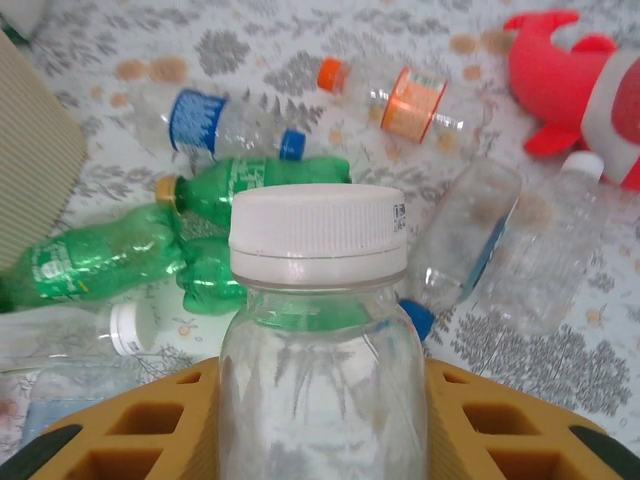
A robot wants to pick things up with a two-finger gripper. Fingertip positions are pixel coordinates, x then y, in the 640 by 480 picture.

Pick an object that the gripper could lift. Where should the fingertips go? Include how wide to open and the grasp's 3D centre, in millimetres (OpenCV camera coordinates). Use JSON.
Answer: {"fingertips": [[434, 157], [457, 82]], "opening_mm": 88, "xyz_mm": [115, -111, 362]}

